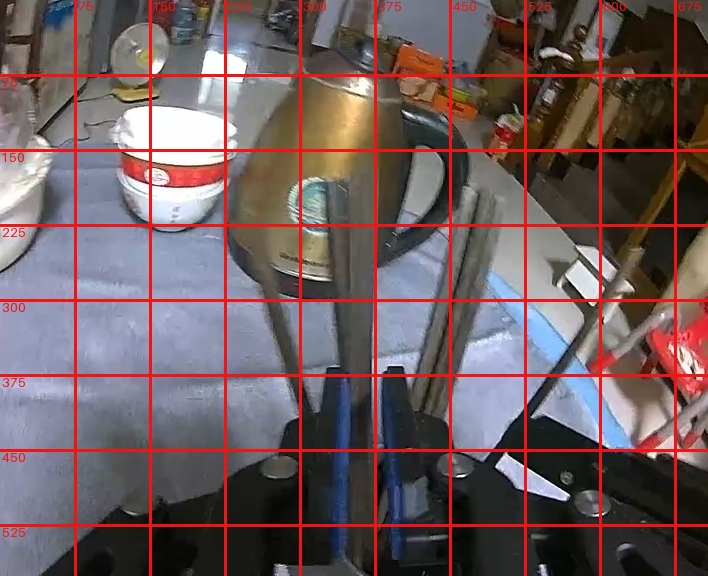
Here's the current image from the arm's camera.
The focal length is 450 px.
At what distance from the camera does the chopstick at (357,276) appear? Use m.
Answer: 0.14 m.
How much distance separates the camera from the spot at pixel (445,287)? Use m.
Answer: 0.20 m.
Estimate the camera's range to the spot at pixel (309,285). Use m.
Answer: 0.42 m.
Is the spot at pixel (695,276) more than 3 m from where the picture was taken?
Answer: No.
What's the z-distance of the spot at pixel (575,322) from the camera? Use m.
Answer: 1.75 m.
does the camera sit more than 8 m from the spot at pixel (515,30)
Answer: No.
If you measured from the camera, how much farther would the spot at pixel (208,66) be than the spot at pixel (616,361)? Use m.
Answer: 1.40 m.
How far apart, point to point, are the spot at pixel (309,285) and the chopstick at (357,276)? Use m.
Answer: 0.28 m.
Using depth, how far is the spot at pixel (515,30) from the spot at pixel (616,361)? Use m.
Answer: 4.11 m.
